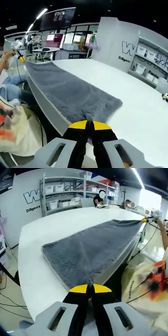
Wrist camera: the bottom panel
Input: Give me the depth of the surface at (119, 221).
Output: 49.7 cm
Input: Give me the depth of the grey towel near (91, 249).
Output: 25.0 cm
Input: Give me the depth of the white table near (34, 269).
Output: 24.4 cm
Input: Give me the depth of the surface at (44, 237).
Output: 42.5 cm
